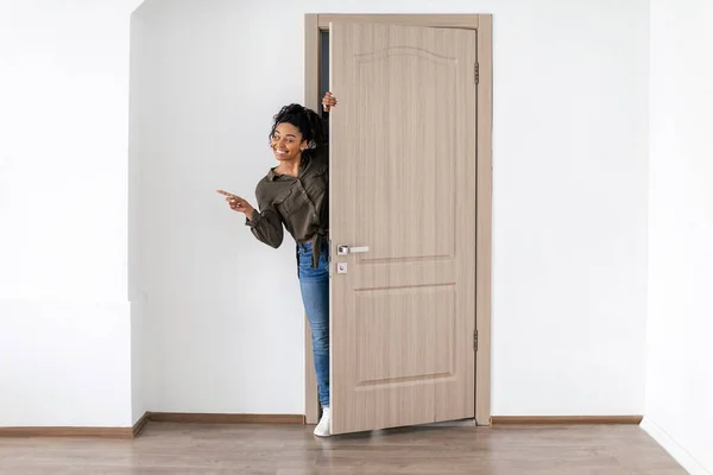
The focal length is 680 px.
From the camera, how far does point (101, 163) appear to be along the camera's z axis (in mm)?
3383

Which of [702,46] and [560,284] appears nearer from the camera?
[702,46]

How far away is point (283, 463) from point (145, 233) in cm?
139

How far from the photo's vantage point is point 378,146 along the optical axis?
131 inches

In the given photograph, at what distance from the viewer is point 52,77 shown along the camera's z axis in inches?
132

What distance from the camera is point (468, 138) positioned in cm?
347

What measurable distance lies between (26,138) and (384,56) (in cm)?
181

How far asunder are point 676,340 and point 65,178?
305 centimetres

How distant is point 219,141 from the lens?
3.56 m

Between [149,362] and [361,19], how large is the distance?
2108 millimetres

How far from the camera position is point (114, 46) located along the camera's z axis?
335 centimetres

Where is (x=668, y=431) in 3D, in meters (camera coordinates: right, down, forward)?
(1.49, 0.93, 3.26)

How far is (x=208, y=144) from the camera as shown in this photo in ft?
11.7

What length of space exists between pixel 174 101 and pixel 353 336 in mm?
1530

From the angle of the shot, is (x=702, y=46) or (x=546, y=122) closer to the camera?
(x=702, y=46)

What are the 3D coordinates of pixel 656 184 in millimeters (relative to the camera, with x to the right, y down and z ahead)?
(1511, -266, 3436)

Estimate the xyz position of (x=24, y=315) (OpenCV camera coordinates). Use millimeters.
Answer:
(-1644, 385, 3377)

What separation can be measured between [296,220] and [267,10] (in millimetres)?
1112

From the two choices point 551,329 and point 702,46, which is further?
point 551,329

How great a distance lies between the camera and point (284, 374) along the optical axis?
3613mm

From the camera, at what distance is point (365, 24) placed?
10.8ft
